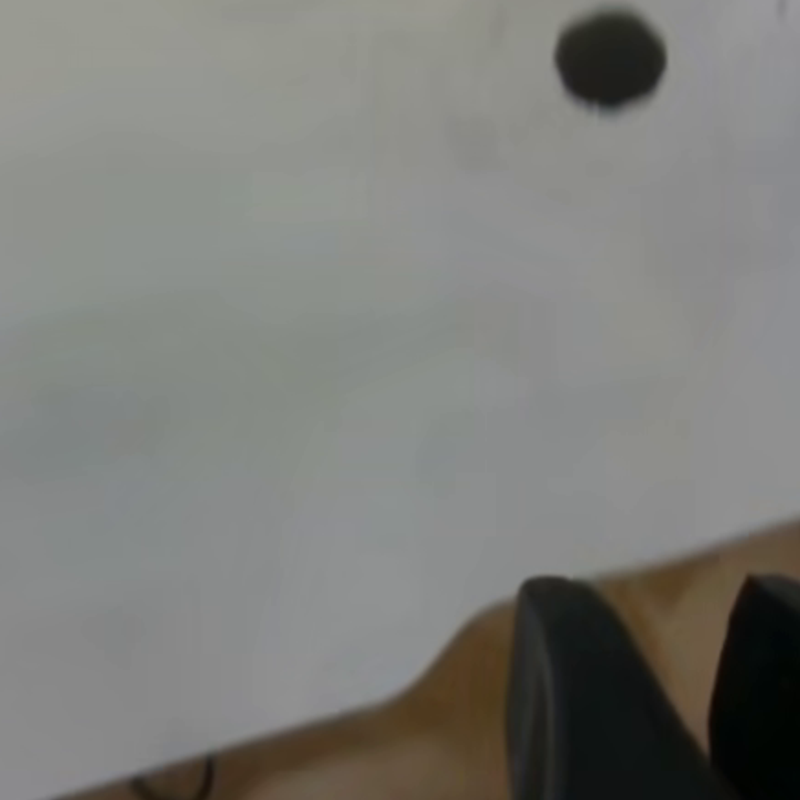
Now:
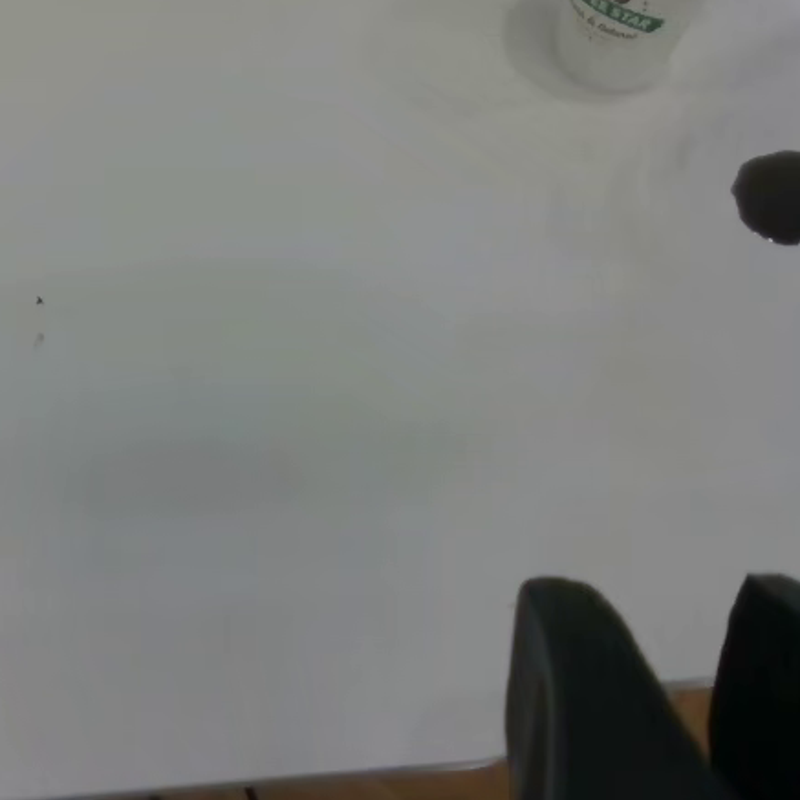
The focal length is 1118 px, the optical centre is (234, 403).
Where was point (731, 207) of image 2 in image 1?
[552, 78]
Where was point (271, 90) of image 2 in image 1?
[60, 18]
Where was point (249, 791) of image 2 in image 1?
[155, 775]
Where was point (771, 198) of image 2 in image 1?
[593, 62]
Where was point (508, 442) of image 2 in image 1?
[362, 367]
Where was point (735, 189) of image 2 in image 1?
[555, 57]
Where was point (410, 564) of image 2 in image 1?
[282, 513]
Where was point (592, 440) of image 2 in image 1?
[445, 351]
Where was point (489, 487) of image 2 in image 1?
[350, 419]
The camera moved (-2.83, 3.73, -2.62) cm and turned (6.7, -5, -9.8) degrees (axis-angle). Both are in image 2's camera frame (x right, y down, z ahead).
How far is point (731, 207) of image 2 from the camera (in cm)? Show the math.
Same point in image 1: (552, 78)
Lens distortion: small
With the camera's turn undone = (552, 78) rotated by (-6.7, 5, 9.8) degrees = (692, 274)
Shift in y = 274 − 207 = 67 px
Pixels from centre = 274 − 403 = -129 px
Depth = (focal length × move down − pixels from centre × move ahead) ÷ shift = (1118 × 3.73 − (-129) × (-2.62)) ÷ 67 = (4170.14 − 337.98) ÷ 67 = 3832.16 ÷ 67 = 57.2 cm
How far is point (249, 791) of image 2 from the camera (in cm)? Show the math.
Same point in image 1: (155, 775)
Lens distortion: small
With the camera's turn undone = (155, 775) rotated by (-6.7, 5, 9.8) degrees = (175, 912)
Shift in y = 912 − 791 = 121 px
Pixels from centre = 912 − 403 = 509 px
Depth = (focal length × move down − pixels from centre × move ahead) ÷ shift = (1118 × 3.73 − 509 × (-2.62)) ÷ 121 = (4170.14 − (-1333.58)) ÷ 121 = 5503.72 ÷ 121 = 45.5 cm
